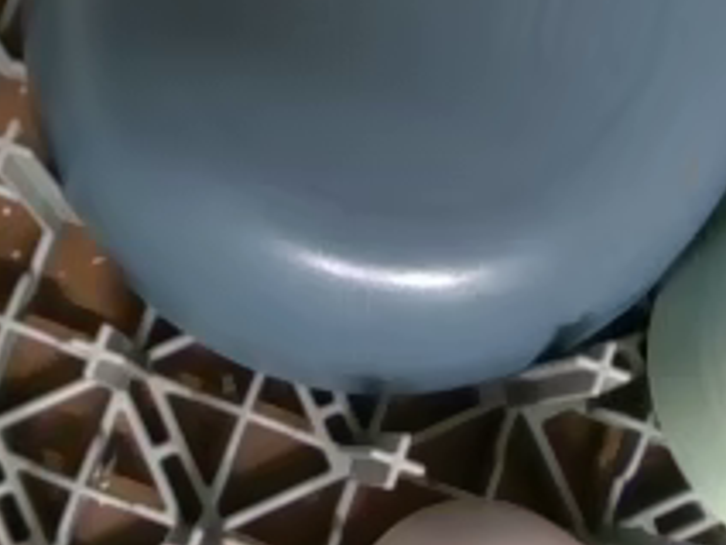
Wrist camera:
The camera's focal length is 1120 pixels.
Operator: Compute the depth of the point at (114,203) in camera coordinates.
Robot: 10.6 inches.
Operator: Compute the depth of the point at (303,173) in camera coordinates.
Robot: 10.0 inches.
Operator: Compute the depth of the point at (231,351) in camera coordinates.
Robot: 11.4 inches.
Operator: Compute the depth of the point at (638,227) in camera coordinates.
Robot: 10.7 inches.
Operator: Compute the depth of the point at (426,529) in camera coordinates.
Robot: 12.0 inches.
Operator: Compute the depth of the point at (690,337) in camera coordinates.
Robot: 11.7 inches.
